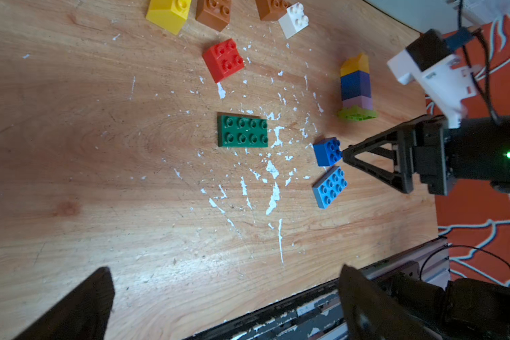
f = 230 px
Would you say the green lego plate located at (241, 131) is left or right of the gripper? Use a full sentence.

The green lego plate located at (241, 131) is positioned to the gripper's right.

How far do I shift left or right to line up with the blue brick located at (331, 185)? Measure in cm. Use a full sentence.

The arm's lateral step to align the jaws with the blue brick located at (331, 185) is 15.6 cm right.

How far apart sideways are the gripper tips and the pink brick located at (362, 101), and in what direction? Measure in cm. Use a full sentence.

The lateral move that lines the hand up with the pink brick located at (362, 101) is 21.9 cm right.

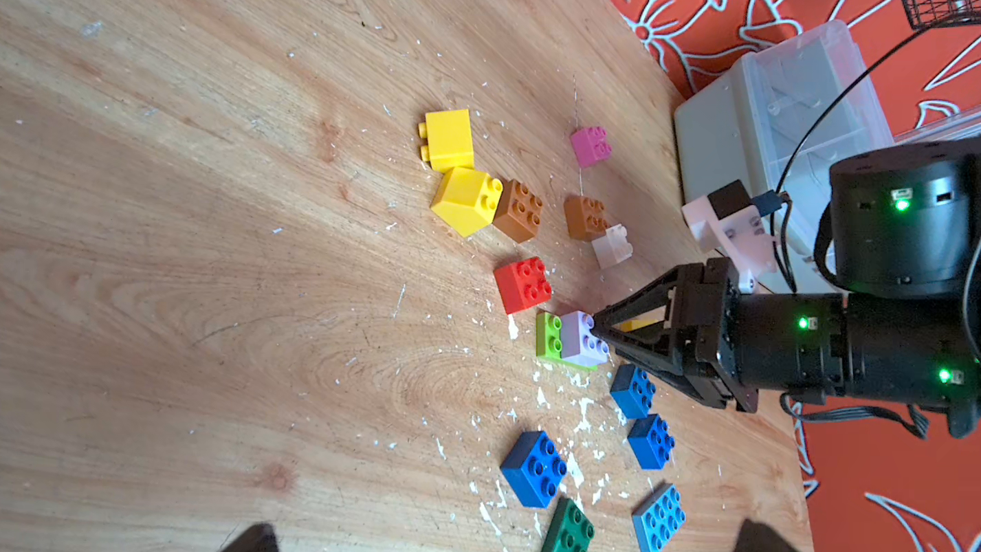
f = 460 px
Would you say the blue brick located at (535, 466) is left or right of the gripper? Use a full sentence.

The blue brick located at (535, 466) is positioned to the gripper's right.

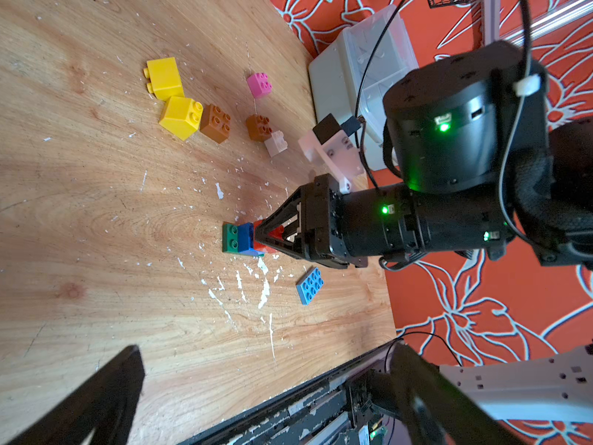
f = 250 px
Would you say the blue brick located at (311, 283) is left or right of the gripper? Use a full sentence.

The blue brick located at (311, 283) is positioned to the gripper's right.

